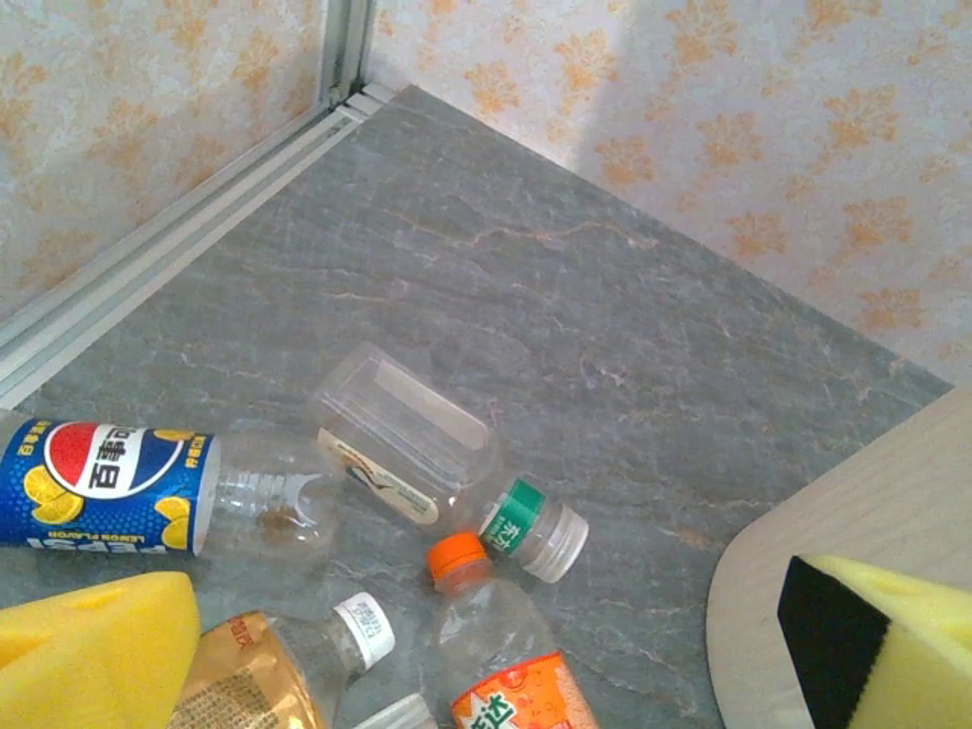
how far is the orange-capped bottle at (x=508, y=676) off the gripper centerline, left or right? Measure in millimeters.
Right 10mm.
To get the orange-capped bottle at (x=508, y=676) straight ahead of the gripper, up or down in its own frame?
Down.
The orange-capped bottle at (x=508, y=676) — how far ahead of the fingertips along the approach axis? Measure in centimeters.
~10.7cm.
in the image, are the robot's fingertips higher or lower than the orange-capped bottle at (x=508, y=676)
Higher.
